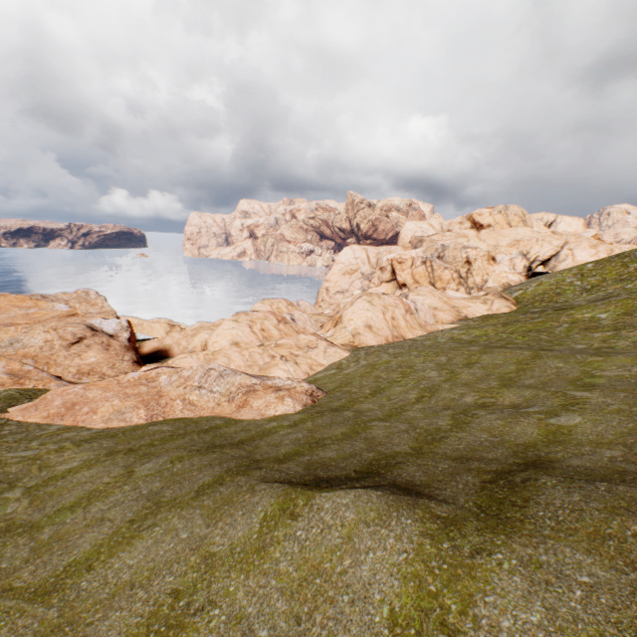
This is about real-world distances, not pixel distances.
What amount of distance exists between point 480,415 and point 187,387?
1618 centimetres

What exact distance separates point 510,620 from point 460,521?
6.06 feet

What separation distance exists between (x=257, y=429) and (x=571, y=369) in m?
17.1

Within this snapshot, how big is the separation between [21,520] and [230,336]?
2477 cm

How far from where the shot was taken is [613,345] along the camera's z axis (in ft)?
73.8

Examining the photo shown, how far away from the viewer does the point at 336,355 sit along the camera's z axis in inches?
1177

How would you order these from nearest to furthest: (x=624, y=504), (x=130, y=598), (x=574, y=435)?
(x=624, y=504) < (x=130, y=598) < (x=574, y=435)

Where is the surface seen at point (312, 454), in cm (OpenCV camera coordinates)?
(-22, 461, 1081)

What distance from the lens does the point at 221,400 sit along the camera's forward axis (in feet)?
62.7

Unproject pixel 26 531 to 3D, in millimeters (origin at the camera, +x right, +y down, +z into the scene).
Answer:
(-7875, 5755, 8586)

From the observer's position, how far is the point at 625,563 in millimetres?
4348

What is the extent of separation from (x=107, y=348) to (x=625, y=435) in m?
38.6

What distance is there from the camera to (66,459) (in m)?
13.0

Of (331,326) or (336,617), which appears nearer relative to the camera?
(336,617)

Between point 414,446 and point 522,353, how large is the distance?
48.4 ft

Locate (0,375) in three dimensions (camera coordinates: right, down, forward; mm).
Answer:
(-25289, 4551, 25328)

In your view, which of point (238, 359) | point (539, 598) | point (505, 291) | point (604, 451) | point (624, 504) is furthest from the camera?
point (505, 291)

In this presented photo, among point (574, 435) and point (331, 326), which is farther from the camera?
point (331, 326)

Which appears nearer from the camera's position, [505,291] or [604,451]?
[604,451]

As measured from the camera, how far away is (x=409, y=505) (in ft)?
19.9

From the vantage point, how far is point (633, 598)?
12.8 ft

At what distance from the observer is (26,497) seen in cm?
1044

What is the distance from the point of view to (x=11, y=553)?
7770 mm
